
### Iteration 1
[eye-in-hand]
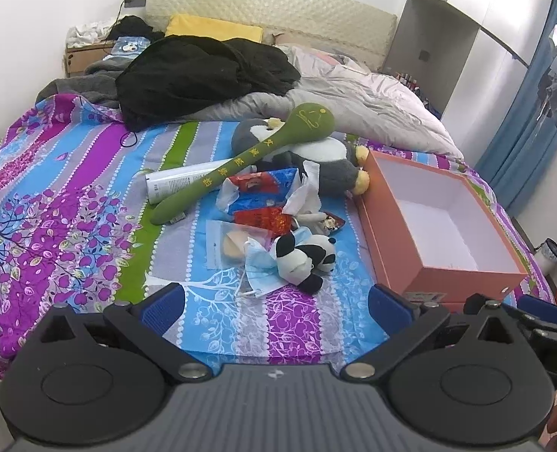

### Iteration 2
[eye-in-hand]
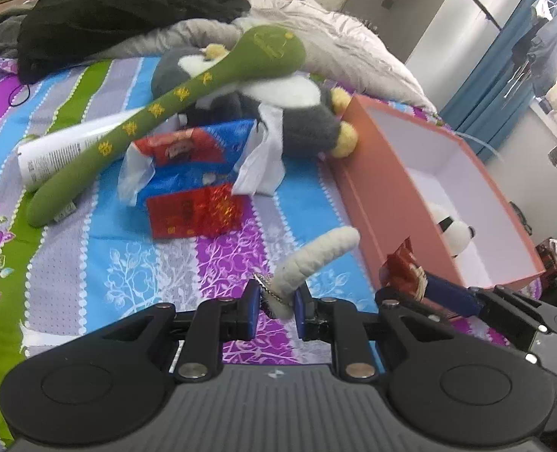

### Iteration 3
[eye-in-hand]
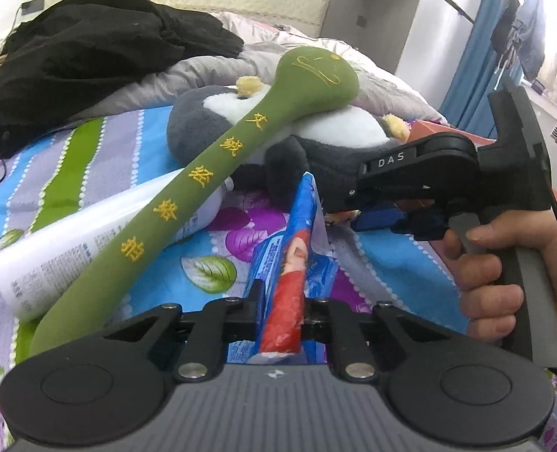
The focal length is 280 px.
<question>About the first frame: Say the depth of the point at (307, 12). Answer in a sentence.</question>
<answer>The camera sees the point at (307, 12) at a depth of 154.5 cm.</answer>
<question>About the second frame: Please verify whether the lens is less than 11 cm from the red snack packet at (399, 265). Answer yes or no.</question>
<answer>no</answer>
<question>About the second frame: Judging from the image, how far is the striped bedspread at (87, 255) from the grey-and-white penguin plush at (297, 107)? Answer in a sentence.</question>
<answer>From the striped bedspread at (87, 255) to the grey-and-white penguin plush at (297, 107) it is 30.5 cm.</answer>
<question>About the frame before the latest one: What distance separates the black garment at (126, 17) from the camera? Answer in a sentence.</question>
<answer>The camera is separated from the black garment at (126, 17) by 35.5 cm.</answer>
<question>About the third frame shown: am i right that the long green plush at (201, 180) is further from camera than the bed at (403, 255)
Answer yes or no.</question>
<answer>no</answer>
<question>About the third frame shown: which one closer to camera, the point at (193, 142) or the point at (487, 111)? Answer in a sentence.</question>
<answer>Depth-wise, of the point at (193, 142) and the point at (487, 111), the nearer is the point at (193, 142).</answer>
